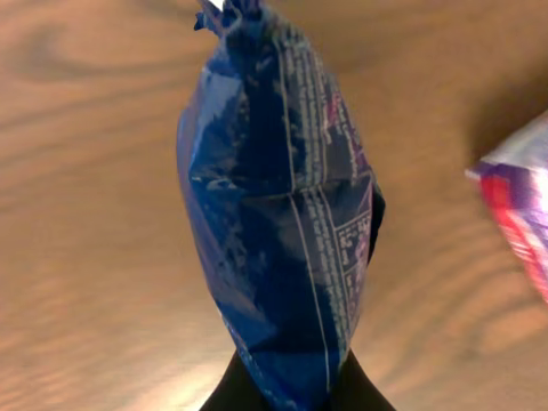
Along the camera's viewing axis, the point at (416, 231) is 8.7 inches out.
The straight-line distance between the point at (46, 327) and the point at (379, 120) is 9.1 inches.
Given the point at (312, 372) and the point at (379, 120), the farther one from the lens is the point at (379, 120).
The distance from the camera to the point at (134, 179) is 8.7 inches.
